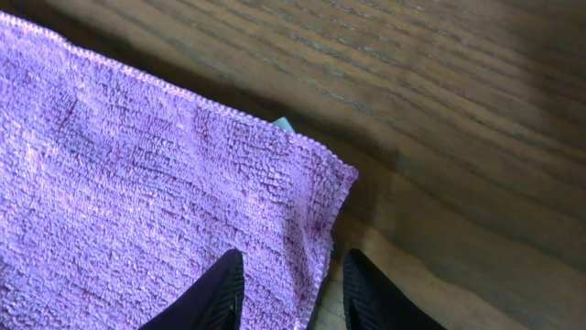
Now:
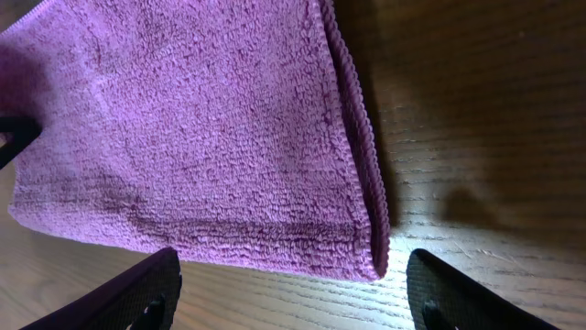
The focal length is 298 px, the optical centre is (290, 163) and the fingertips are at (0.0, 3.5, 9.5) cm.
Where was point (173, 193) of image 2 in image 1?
[51, 305]
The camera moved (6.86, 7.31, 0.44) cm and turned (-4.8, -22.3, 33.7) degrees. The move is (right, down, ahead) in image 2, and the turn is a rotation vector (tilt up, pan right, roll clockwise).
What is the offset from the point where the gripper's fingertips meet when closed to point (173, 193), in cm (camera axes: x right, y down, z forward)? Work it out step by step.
In image 1: (51, 305)
Lens distortion: small
With the camera's turn undone = (51, 305) rotated by (4.8, 22.3, -33.7) degrees = (287, 318)
Shift in y = 318 − 193 = 125 px
Pixels from centre = 318 − 163 = 155 px
Depth = (focal length × move down − pixels from centre × move ahead) / shift = (298 × 7.31 − 155 × 0.44) / 125 = (2178.38 − 68.2) / 125 = 2110.18 / 125 = 16.9 cm
Right of the camera = (x − centre x) × depth / focal length = (173 − 290) × 16.9 / 298 = -6.6 cm
Down from the camera = (y − centre y) × depth / focal length = (193 − 163) × 16.9 / 298 = 1.7 cm
Offset = (right, down, depth) − fingertips = (-6.6, 1.7, 16.9) − (0.0, 3.5, 9.5) = (-6.6, -1.8, 7.4) cm
Would closing now pinch that exact spot? no
